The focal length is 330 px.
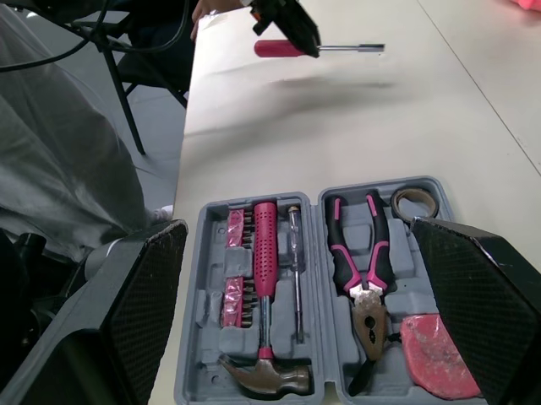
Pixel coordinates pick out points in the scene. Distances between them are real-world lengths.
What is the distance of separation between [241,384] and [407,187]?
0.765ft

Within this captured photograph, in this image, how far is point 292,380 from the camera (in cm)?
24.6

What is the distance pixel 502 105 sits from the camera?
0.386 meters

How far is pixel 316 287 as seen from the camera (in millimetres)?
285

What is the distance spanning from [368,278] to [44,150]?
0.709m

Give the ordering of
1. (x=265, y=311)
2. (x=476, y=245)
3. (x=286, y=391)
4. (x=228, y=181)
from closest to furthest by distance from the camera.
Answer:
(x=476, y=245), (x=286, y=391), (x=265, y=311), (x=228, y=181)

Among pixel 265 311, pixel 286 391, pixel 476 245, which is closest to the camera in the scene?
pixel 476 245

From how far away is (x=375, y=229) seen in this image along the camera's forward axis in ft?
1.006

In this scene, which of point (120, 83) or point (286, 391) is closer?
point (286, 391)

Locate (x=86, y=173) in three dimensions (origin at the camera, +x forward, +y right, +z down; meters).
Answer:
(0.813, -0.465, -0.070)

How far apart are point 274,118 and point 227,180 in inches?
4.45

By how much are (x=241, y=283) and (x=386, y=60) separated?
382 mm

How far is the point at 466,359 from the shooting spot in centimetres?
7.6

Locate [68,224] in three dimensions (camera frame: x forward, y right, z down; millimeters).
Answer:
(761, -478, 52)

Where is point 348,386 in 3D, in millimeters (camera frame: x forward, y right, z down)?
(238, 54, 134)

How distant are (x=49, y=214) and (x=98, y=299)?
81.2 centimetres

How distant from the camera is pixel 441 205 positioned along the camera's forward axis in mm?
309

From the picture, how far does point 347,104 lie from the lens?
43.7cm

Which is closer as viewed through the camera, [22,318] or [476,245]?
[476,245]

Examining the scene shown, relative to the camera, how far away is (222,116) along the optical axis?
47.3 cm

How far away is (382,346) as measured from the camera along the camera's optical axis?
24.6 centimetres

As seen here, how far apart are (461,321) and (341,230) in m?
0.239
